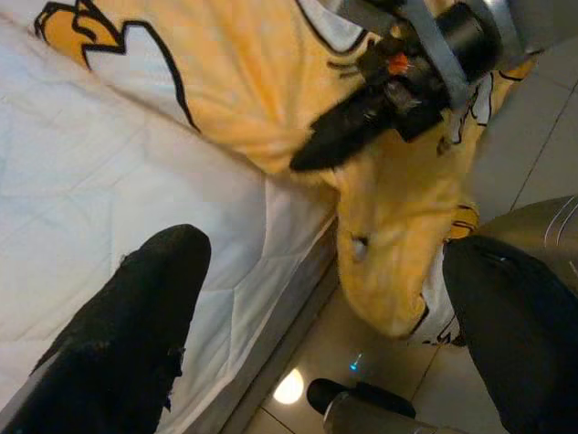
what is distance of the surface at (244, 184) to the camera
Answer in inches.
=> About 12.3 in.
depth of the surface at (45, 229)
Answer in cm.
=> About 28.9 cm.
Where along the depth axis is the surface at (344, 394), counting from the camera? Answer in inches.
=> About 19.3 in.
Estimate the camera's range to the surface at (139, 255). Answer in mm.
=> About 83 mm.
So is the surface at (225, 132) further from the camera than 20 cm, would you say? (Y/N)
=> Y.
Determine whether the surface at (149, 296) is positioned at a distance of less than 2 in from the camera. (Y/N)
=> N.
